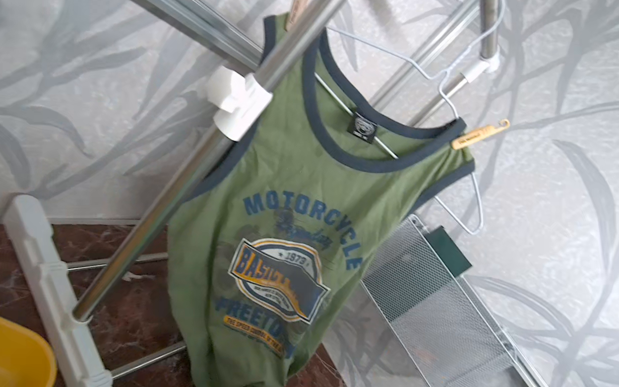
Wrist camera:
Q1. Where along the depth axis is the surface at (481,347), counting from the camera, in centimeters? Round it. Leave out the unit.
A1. 68

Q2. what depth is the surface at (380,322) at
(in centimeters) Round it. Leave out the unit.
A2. 85

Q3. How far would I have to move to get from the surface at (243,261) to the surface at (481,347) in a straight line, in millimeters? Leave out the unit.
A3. 542

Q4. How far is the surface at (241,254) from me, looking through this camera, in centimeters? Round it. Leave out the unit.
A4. 52

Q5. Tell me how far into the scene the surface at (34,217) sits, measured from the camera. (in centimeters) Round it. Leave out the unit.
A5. 47

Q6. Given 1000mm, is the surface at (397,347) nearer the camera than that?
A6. yes

